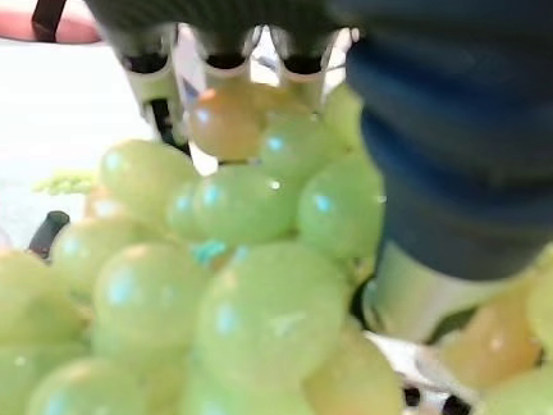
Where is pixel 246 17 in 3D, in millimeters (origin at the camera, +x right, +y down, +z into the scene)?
(-6, -38, 84)

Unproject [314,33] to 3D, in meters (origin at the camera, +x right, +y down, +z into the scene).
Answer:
(0.008, -0.038, 0.093)

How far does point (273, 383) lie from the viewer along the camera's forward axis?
0.233ft

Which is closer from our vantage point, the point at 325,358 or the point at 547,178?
the point at 547,178

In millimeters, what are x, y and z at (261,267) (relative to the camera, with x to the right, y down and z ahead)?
(-3, 12, 79)

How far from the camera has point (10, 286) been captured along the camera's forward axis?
0.089 m

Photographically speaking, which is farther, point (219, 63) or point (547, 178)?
point (219, 63)

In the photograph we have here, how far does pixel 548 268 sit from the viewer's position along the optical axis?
9.2 cm

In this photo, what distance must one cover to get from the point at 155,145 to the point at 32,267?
0.159 feet

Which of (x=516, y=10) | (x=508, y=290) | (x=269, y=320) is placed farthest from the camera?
(x=508, y=290)

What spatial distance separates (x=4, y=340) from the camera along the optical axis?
8.7cm

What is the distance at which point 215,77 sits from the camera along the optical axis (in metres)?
0.129

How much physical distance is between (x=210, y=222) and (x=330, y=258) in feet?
0.103

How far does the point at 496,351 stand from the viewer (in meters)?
0.093

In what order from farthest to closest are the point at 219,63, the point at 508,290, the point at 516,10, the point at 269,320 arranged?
the point at 219,63 > the point at 508,290 > the point at 269,320 > the point at 516,10

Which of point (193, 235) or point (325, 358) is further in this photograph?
point (193, 235)

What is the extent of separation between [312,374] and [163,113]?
9.8cm

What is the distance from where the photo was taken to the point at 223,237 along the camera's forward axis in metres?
0.099

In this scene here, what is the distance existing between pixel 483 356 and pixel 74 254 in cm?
10.2

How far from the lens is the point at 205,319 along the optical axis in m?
0.076

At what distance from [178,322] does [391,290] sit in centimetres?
4.3

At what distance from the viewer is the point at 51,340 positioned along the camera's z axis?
0.091 meters
